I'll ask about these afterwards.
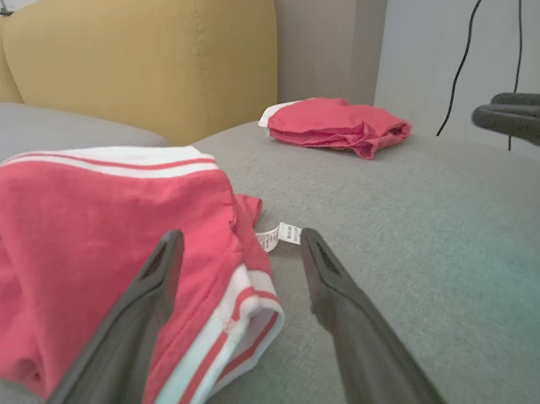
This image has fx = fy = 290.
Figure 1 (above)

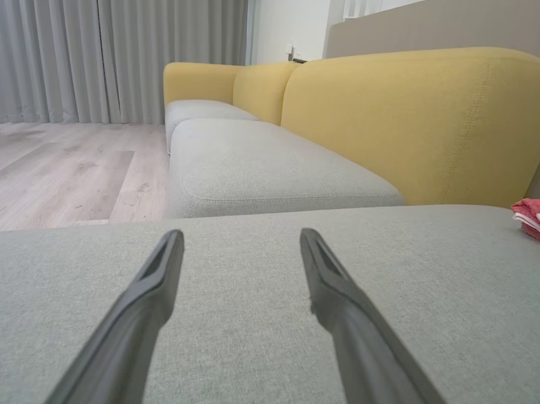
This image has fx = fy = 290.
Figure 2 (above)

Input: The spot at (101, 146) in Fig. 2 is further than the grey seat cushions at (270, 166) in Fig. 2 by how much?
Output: 1458 millimeters
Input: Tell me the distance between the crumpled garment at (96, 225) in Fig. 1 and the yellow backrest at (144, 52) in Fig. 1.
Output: 649 millimeters
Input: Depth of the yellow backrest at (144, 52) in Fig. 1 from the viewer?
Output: 621 millimeters
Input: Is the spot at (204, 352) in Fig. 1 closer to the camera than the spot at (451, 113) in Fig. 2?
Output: yes
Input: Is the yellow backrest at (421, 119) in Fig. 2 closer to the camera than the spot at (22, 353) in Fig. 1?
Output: no
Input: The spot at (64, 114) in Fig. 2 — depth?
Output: 2988 millimeters
